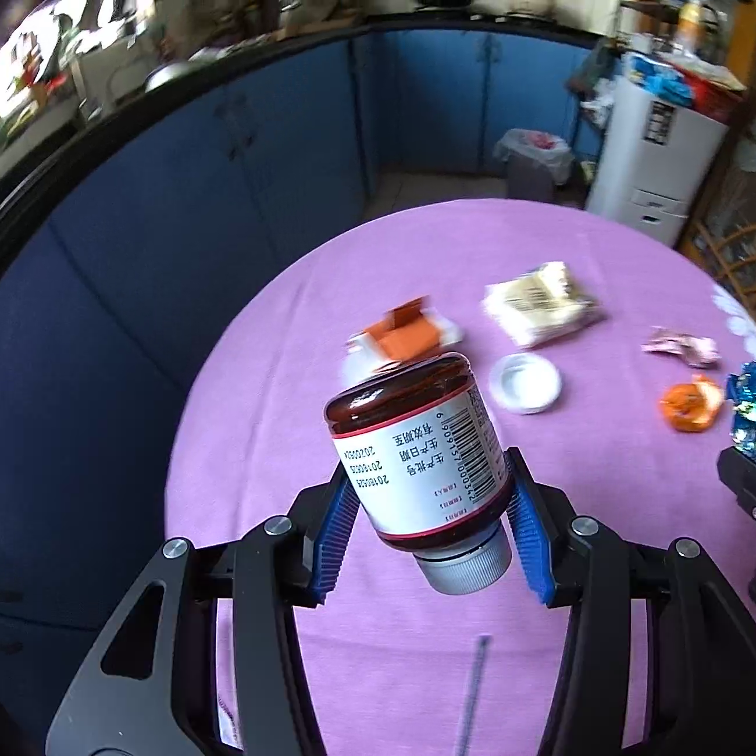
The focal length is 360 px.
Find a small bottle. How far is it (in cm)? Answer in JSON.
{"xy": [414, 439], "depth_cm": 8.3}
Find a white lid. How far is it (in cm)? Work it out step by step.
Position in the image: (524, 381)
Edges: (490, 379), (561, 387)
Apparent size = √((561 - 490)² + (387 - 379)²) = 71 px
Physical size ≈ 4.8 cm
Distance = focal length × physical size / apparent size = 360 × 4.8 / 71 = 24.3 cm
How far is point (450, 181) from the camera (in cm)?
149.6
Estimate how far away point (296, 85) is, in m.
0.577
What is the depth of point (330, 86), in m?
0.745
